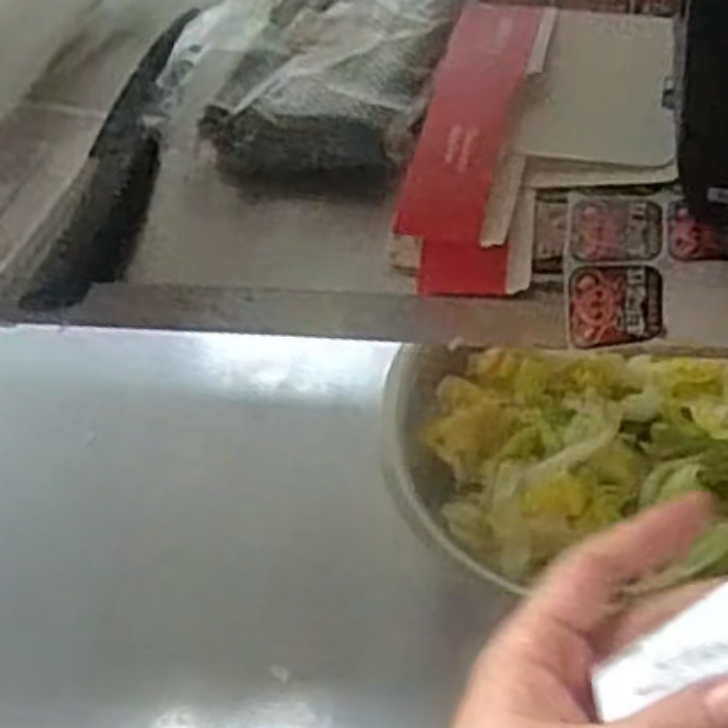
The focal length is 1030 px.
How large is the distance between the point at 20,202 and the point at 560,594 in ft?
1.306

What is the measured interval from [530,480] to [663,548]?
17.99 inches

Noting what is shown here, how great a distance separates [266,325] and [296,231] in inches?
2.26

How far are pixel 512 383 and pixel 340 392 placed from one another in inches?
8.52

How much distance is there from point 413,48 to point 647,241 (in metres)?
0.187

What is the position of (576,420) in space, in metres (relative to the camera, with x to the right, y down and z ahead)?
(0.183, 0.048, 0.862)

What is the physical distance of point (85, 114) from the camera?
25.70 inches

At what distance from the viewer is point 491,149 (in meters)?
0.528

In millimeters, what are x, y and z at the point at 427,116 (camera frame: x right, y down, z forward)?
(36, -126, 544)

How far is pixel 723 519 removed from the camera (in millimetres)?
816

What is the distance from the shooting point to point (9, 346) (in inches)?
43.52

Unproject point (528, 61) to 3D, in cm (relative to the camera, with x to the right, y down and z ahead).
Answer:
(9.1, -16.1, 56.1)

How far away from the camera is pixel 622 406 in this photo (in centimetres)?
85.8

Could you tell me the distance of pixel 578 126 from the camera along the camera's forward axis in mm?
536

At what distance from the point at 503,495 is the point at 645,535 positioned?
0.465m

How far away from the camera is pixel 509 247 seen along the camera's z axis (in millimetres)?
496

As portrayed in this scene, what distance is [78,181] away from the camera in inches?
24.07

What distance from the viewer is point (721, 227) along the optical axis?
47.4 cm
